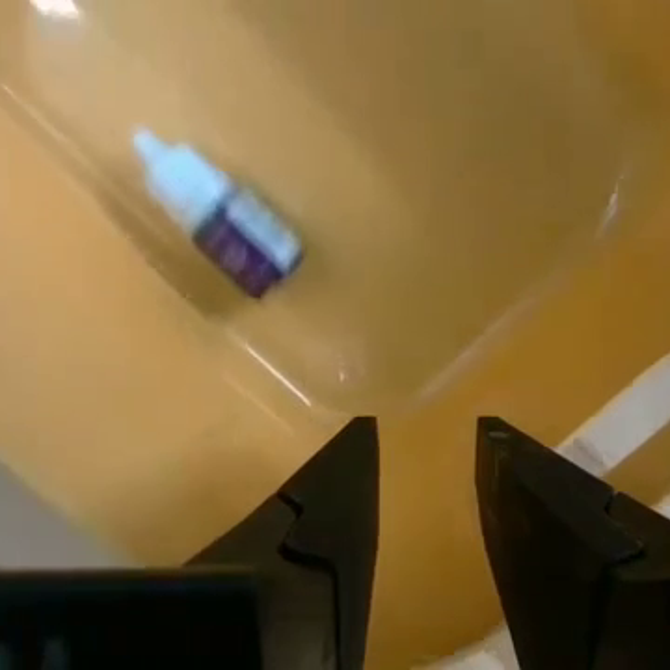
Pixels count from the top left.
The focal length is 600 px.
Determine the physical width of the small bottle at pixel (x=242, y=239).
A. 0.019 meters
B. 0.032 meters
A
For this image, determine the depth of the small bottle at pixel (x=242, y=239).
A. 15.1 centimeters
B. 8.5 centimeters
A
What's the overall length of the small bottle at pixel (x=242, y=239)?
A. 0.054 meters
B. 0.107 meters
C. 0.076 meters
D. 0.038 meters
A
